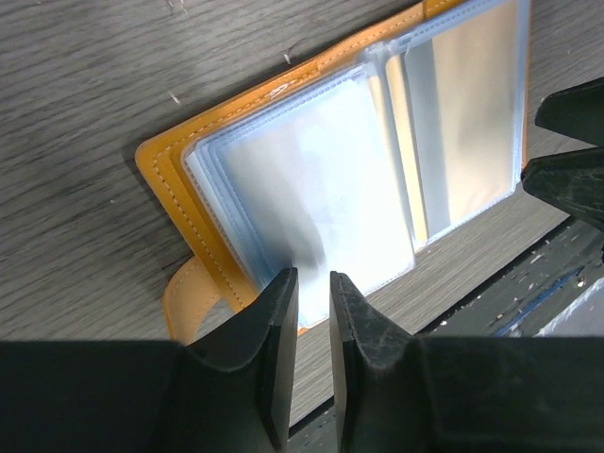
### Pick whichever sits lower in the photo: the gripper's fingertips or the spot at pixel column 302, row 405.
The spot at pixel column 302, row 405 is lower in the photo.

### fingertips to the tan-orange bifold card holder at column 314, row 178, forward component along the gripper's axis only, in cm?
Along where the gripper points, the separation between its tips and the tan-orange bifold card holder at column 314, row 178 is 1.8 cm.

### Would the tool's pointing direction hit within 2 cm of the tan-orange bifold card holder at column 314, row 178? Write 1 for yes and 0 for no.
0

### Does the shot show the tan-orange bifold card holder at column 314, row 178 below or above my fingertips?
The tan-orange bifold card holder at column 314, row 178 appears above the fingertips in the shot.

